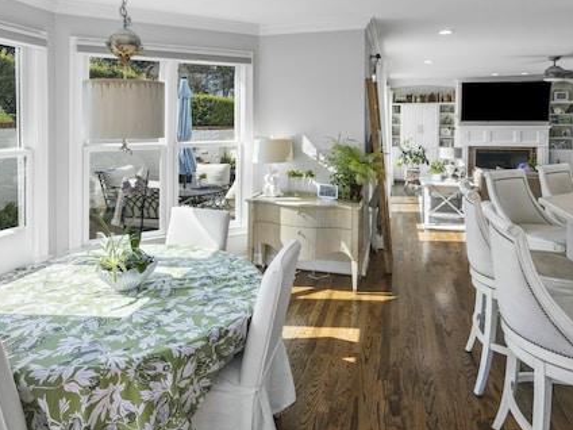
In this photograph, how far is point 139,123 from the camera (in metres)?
2.09

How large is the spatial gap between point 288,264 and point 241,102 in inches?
139

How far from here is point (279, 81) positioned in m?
5.23

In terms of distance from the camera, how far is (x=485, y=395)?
2858mm

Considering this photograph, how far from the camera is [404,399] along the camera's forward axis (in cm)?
282

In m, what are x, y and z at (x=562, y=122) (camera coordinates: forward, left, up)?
(10.62, -5.36, 1.80)

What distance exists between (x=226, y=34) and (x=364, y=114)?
59.2 inches

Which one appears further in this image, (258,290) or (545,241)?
(545,241)

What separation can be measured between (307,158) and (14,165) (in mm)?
2558

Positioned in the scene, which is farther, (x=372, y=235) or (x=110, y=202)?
(x=372, y=235)

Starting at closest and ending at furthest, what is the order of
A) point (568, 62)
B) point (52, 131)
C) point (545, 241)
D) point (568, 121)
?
point (545, 241) → point (52, 131) → point (568, 62) → point (568, 121)

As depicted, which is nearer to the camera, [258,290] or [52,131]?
[258,290]

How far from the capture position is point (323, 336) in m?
3.67

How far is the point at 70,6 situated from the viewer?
13.8 feet

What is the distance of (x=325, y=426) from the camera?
254cm

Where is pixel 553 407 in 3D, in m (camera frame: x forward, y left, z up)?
(2.72, -1.31, -0.95)

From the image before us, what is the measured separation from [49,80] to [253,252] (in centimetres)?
227

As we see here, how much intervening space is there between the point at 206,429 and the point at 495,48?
21.1 ft

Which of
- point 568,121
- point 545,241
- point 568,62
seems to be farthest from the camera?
point 568,121

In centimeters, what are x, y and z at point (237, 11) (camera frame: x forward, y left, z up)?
(459, 42, 174)

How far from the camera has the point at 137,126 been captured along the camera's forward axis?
2.09 m

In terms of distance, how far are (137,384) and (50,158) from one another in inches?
122

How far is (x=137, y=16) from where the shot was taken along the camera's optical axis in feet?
15.0
